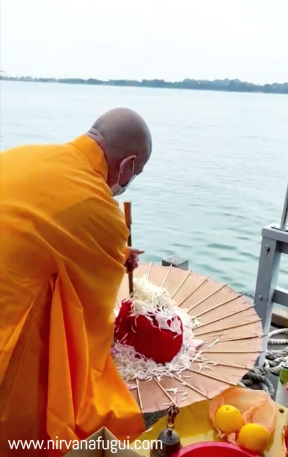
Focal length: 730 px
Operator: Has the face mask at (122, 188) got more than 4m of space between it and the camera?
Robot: no
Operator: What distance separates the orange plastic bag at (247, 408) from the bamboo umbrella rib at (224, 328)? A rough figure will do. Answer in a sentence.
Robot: A string stretched from the orange plastic bag at (247, 408) to the bamboo umbrella rib at (224, 328) would measure 0.3m.
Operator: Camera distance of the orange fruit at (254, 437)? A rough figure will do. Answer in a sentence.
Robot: From the viewpoint of this photo, the orange fruit at (254, 437) is 1.9m away.
